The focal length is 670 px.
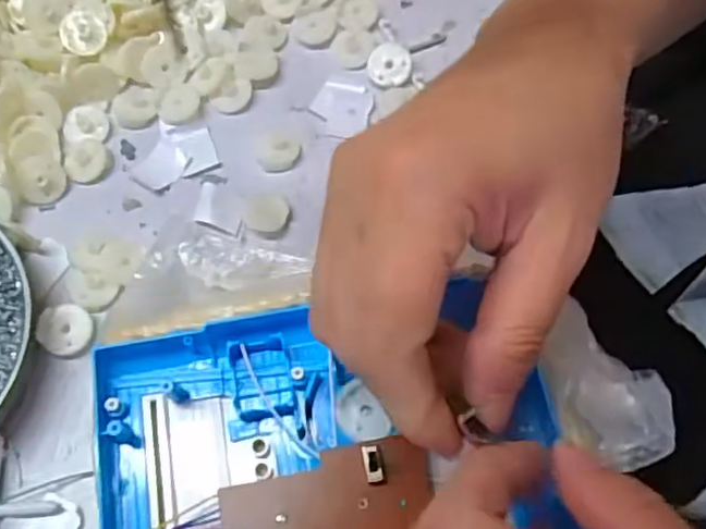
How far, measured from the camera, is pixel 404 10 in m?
0.379

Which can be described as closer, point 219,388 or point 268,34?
point 219,388

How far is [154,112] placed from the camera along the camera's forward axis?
0.344 meters

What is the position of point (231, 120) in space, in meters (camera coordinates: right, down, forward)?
(-0.063, -0.075, 0.348)

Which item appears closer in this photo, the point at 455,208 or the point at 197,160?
the point at 455,208

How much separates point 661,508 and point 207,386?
15.7 centimetres

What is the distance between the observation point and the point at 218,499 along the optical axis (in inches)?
9.22

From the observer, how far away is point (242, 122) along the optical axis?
1.139 feet

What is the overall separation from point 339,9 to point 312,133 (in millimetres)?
78

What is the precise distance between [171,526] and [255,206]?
0.501 feet

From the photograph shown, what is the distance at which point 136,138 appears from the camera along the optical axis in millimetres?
341

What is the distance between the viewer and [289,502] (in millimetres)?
234

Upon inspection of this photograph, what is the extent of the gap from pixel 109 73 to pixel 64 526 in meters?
0.221

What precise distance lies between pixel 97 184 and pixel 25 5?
10.6cm

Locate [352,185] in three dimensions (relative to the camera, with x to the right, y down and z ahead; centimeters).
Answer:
(0.0, -2.1, 17.8)

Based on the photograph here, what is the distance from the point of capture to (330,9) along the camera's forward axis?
37.1 cm

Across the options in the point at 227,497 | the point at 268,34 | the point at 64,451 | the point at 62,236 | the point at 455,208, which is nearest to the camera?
the point at 455,208

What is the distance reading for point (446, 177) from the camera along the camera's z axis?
16.4cm

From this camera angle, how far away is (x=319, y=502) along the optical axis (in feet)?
0.769

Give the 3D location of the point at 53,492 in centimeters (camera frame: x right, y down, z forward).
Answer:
(-12.2, 9.3, 26.8)

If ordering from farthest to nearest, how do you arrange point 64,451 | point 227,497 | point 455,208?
point 64,451 > point 227,497 > point 455,208

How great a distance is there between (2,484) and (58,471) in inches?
0.90
